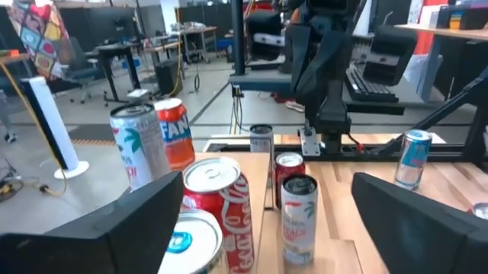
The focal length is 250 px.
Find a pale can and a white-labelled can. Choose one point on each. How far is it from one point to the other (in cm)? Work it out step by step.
Pale can: pixel (299, 187), depth ~ 37.7 cm
White-labelled can: pixel (261, 130), depth ~ 56.8 cm
Difference across the image ~ 10.4 cm
Depth difference = 56.8 - 37.7 = 19.1 cm
Straight-line distance = sqrt(difference across the image**2 + depth difference**2) = sqrt(10.4**2 + 19.1**2) = 21.7 cm
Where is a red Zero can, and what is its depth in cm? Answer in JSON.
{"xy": [216, 193], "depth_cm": 20.4}
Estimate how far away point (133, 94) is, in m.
4.203
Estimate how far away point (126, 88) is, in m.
4.558
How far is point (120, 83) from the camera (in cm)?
477.7
